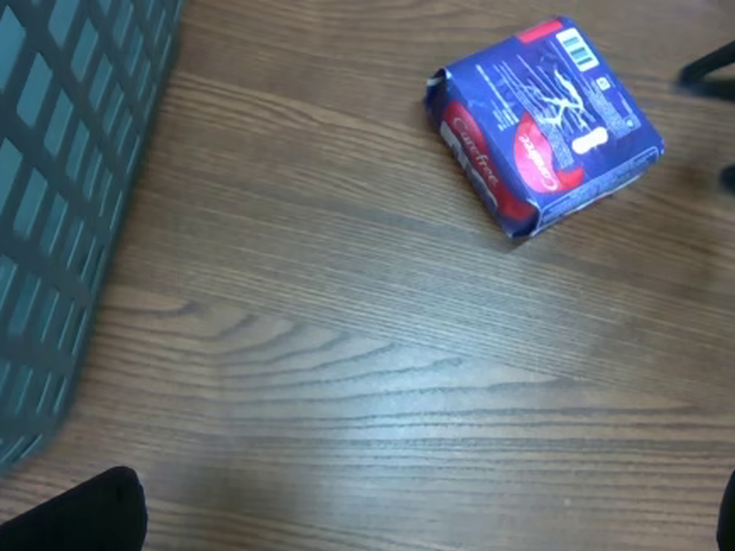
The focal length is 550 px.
The end effector points straight at the barcode at column 568, row 36 after shifting 10.2 cm right and 7.3 cm up.
The barcode at column 568, row 36 lies ahead of the gripper tips, along the gripper axis, by 35.8 cm.
